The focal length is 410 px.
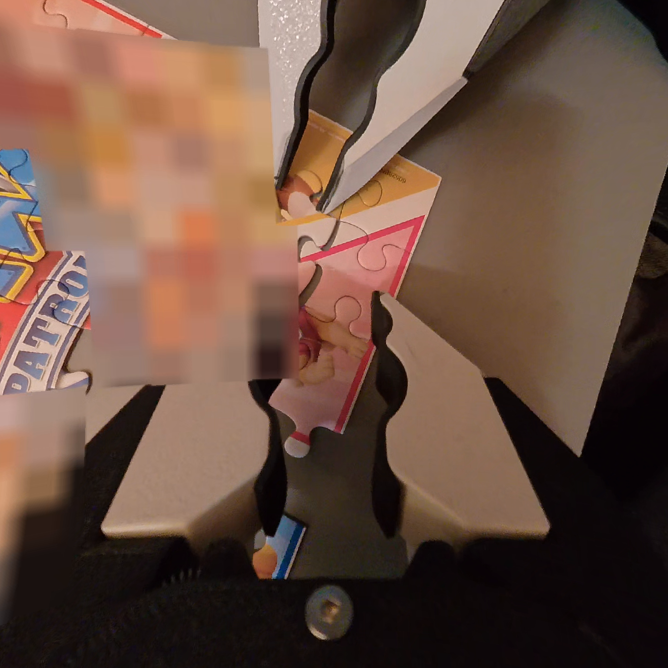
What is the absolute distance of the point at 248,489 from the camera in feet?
0.225

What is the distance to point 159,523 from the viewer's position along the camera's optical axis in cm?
6.4

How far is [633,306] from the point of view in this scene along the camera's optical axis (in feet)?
0.870

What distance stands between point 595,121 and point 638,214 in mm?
50

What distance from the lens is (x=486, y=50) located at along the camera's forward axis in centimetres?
11.8

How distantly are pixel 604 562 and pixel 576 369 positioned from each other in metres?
0.139

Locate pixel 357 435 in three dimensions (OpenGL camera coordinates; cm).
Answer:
(0.9, -4.0, -15.7)

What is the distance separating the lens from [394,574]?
0.153 meters

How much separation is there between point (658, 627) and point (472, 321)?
5.07 inches

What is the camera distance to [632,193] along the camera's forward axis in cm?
19.6

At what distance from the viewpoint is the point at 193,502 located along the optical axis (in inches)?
2.63

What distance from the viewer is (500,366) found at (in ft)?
0.564

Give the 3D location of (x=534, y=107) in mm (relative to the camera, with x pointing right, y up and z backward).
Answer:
(95, 106, -191)

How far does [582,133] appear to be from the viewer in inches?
7.67

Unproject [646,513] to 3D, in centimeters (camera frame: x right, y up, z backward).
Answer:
(13.9, -8.0, -17.9)

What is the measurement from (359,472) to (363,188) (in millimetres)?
115
